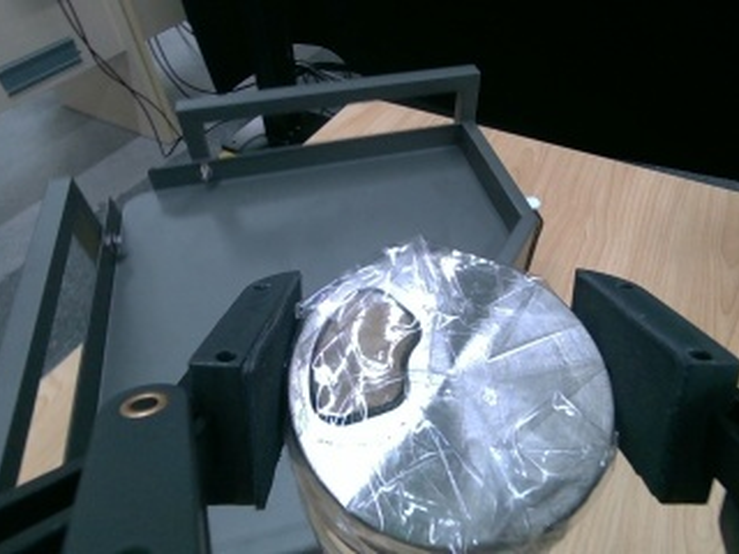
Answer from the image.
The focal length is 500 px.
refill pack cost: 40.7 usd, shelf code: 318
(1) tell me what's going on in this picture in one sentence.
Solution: a black two-fingered gripper is around a round container wrapped in clear plastic, with a grey tray on a wooden table behind it.
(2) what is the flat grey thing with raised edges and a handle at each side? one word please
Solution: tray
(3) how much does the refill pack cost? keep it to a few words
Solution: 40.7 usd
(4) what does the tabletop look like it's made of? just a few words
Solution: light wood or wood laminate
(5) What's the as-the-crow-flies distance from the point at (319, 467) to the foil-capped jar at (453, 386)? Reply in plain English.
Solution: Roughly 1.0 in in a straight line.
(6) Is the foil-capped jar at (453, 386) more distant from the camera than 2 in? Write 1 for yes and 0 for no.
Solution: 1
